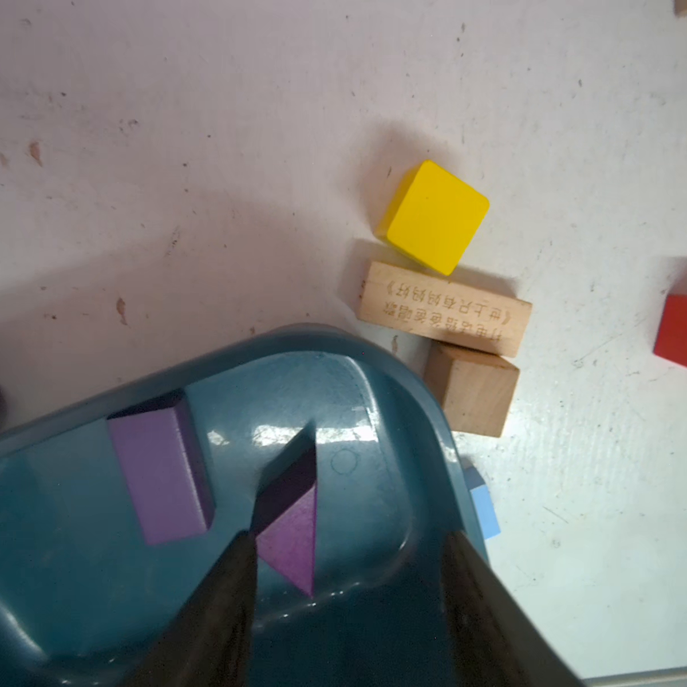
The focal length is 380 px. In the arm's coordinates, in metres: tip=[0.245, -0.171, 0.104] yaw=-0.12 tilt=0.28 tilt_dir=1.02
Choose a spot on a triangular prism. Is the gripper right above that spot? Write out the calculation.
Triangular prism: at (290, 535)
Going straight down, the gripper lands at: (324, 405)
Error right in the picture ≈ -0.018 m
Error up in the picture ≈ -0.045 m
Picture right, in the arm's axes = (cos(yaw), sin(yaw)) = (cos(-0.12), sin(-0.12)) = (0.993, -0.120)
Picture up, in the arm's axes = (-sin(yaw), cos(yaw)) = (0.120, 0.993)
Move = error right × picture right + error up × picture up = -0.018 × (0.993, -0.120) + (-0.045) × (0.120, 0.993) = (-0.023, -0.043) m
Goal = tip + move = (0.245, -0.171) + (-0.023, -0.043) = (0.222, -0.214) m
Distance to move = √((-0.023)² + (-0.043)²) = 0.049 m
Lined up (within 0.02 m)? 0.049 ≥ 0.02, so no
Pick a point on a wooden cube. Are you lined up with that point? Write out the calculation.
Wooden cube: at (470, 390)
Going straight down, the gripper lands at: (324, 405)
Error right in the picture ≈ 0.057 m
Error up in the picture ≈ 0.016 m
Picture right, in the arm's axes = (cos(yaw), sin(yaw)) = (cos(-0.12), sin(-0.12)) = (0.993, -0.120)
Picture up, in the arm's axes = (-sin(yaw), cos(yaw)) = (0.120, 0.993)
Move = error right × picture right + error up × picture up = 0.057 × (0.993, -0.120) + 0.016 × (0.120, 0.993) = (0.059, 0.009) m
Goal = tip + move = (0.245, -0.171) + (0.059, 0.009) = (0.304, -0.162) m
Distance to move = √(0.059² + 0.009²) = 0.060 m
Lined up (within 0.02 m)? 0.060 ≥ 0.02, so no
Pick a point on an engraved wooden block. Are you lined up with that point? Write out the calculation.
Engraved wooden block: at (445, 310)
Going straight down, the gripper lands at: (324, 405)
Error right in the picture ≈ 0.051 m
Error up in the picture ≈ 0.045 m
Picture right, in the arm's axes = (cos(yaw), sin(yaw)) = (cos(-0.12), sin(-0.12)) = (0.993, -0.120)
Picture up, in the arm's axes = (-sin(yaw), cos(yaw)) = (0.120, 0.993)
Move = error right × picture right + error up × picture up = 0.051 × (0.993, -0.120) + 0.045 × (0.120, 0.993) = (0.056, 0.039) m
Goal = tip + move = (0.245, -0.171) + (0.056, 0.039) = (0.301, -0.132) m
Distance to move = √(0.056² + 0.039²) = 0.068 m
Lined up (within 0.02 m)? 0.068 ≥ 0.02, so no
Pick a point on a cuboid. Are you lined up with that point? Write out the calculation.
Cuboid: at (159, 477)
Going straight down, the gripper lands at: (324, 405)
Error right in the picture ≈ -0.075 m
Error up in the picture ≈ -0.023 m
Picture right, in the arm's axes = (cos(yaw), sin(yaw)) = (cos(-0.12), sin(-0.12)) = (0.993, -0.120)
Picture up, in the arm's axes = (-sin(yaw), cos(yaw)) = (0.120, 0.993)
Move = error right × picture right + error up × picture up = -0.075 × (0.993, -0.120) + (-0.023) × (0.120, 0.993) = (-0.077, -0.014) m
Goal = tip + move = (0.245, -0.171) + (-0.077, -0.014) = (0.168, -0.185) m
Distance to move = √((-0.077)² + (-0.014)²) = 0.078 m
Lined up (within 0.02 m)? 0.078 ≥ 0.02, so no
